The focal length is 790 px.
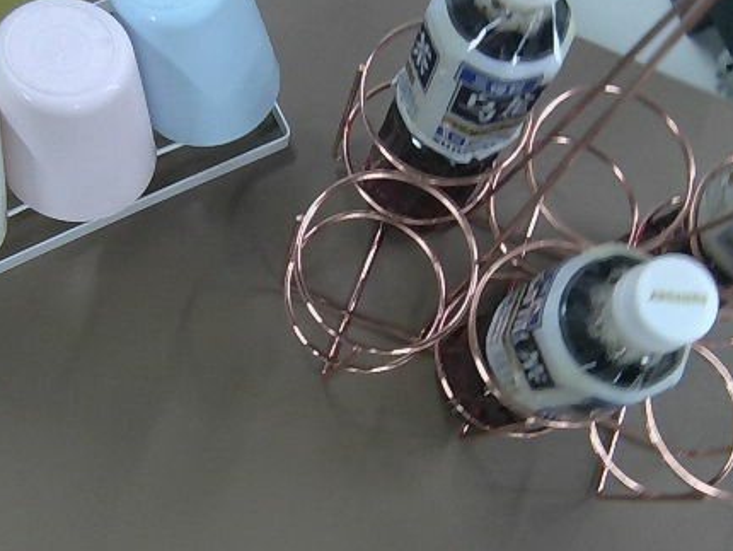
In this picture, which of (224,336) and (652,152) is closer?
(224,336)

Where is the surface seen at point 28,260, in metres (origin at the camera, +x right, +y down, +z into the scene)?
(-0.198, -0.009, 0.453)

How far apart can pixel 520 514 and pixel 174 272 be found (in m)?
0.247

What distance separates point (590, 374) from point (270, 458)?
204 millimetres

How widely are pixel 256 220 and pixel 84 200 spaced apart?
13.5 cm

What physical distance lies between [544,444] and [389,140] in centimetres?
20.1

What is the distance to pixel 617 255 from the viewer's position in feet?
1.077

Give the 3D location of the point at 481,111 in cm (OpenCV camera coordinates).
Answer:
(5.1, -7.3, 36.6)

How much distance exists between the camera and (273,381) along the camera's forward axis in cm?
45.8

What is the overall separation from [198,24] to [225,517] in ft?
0.853

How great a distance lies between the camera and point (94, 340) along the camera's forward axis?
1.471ft

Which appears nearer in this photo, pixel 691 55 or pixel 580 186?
pixel 580 186

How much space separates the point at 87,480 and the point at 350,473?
0.484 feet

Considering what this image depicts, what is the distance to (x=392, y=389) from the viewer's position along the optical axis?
468 millimetres

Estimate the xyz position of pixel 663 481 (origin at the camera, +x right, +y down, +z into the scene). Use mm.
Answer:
(177, 123, 480)

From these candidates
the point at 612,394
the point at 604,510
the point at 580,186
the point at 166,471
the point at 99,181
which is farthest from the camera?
the point at 580,186

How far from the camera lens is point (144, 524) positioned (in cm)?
42.6

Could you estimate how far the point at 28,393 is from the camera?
43.5cm

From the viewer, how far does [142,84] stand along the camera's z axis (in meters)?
0.356

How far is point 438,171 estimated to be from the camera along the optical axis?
421mm

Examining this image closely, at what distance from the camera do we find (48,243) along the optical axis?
452mm

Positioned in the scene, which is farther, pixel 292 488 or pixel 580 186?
pixel 580 186

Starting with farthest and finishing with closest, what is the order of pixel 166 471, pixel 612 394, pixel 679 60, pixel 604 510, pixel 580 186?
pixel 679 60, pixel 580 186, pixel 604 510, pixel 166 471, pixel 612 394
